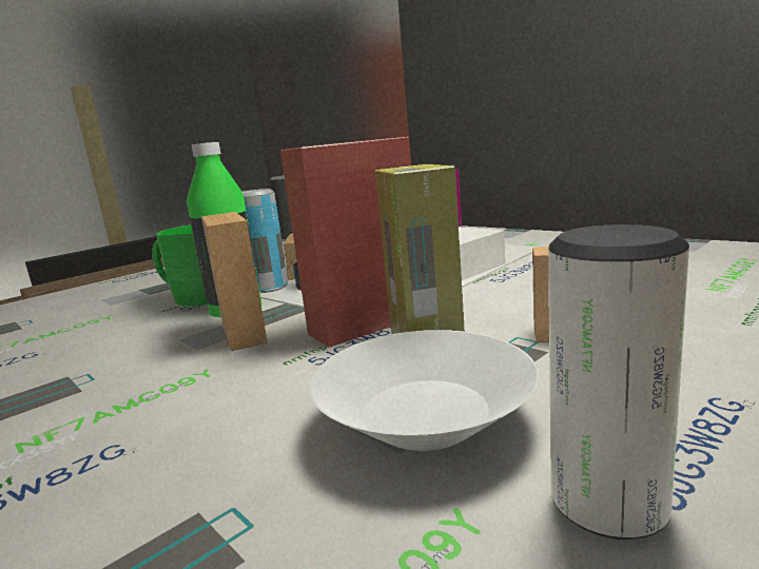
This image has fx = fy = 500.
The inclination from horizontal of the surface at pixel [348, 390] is 42°.
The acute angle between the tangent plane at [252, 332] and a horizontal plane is 90°.
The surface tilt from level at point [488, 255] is 90°.
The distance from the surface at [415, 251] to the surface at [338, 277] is 3.8 inches.
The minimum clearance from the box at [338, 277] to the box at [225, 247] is 1.6 inches.
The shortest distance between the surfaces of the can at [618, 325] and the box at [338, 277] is 9.9 inches.
